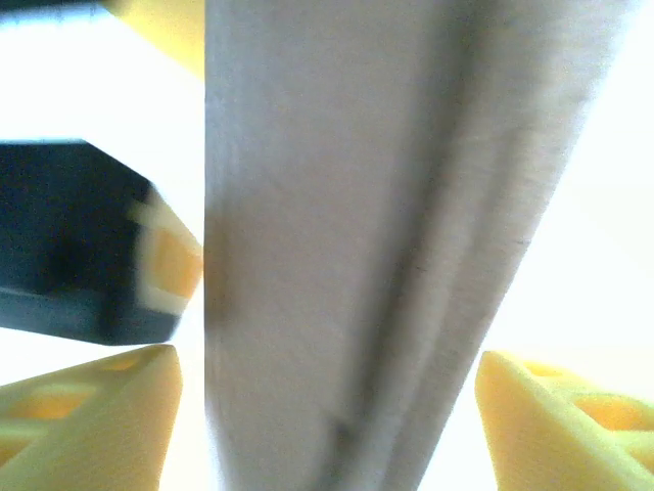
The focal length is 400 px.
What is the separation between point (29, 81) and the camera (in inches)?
12.28

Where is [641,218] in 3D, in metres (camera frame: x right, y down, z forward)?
(0.142, -0.011, 0.178)

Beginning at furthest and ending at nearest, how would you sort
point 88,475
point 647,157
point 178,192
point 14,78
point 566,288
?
point 14,78, point 178,192, point 566,288, point 647,157, point 88,475

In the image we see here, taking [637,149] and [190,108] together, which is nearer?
[637,149]

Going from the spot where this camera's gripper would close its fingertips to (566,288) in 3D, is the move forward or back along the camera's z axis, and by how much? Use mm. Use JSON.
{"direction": "forward", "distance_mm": 109}

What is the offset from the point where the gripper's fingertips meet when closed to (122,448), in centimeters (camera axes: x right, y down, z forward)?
(-3.7, 0.7, -2.5)

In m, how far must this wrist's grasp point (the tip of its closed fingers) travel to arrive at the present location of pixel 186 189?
0.23

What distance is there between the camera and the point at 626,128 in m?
0.17

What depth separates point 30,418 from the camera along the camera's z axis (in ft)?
0.20

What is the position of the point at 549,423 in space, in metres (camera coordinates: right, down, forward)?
(0.037, 0.030, 0.065)

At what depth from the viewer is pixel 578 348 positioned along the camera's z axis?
0.21 m

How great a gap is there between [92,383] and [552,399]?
0.265ft

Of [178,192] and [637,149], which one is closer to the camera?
[637,149]

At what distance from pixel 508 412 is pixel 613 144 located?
0.15 m

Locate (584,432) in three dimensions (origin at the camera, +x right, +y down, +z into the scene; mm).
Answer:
(38, 28, 58)

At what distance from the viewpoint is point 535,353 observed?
22.4 cm

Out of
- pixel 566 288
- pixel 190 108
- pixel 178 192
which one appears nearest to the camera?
pixel 566 288

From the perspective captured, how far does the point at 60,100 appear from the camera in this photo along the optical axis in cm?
30.7

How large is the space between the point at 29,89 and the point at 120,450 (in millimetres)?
356

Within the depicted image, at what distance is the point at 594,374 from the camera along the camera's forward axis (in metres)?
0.21

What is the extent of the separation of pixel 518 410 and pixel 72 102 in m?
0.35

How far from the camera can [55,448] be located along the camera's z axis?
0.05 metres

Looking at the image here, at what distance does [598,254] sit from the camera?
0.628 ft

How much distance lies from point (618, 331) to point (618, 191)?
0.07 m

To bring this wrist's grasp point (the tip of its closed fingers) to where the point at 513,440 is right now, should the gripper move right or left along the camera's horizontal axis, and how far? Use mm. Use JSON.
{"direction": "right", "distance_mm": 36}

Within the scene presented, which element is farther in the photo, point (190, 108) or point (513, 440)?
point (190, 108)

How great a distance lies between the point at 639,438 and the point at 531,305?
0.17 metres
